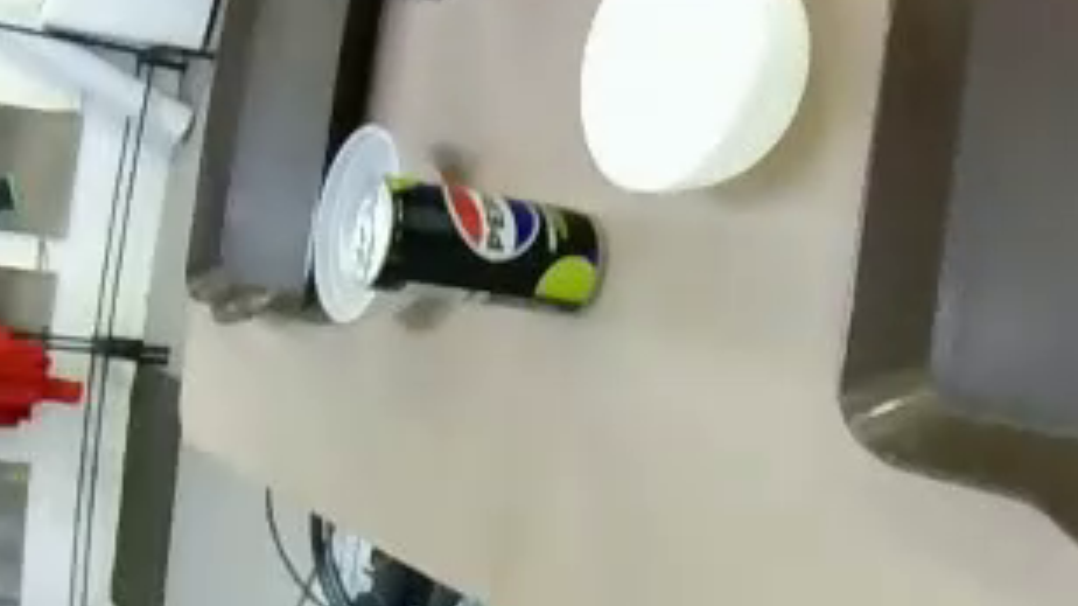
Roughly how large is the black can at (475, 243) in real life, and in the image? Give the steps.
Physical size ~ 11.6 cm
Endpoints: (355, 229), (602, 259)
Size in pixels = sqrt((602 - 355)**2 + (259 - 229)**2) = 249 px
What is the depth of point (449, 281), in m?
0.55
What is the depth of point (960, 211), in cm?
42.5
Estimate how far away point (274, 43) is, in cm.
96.6
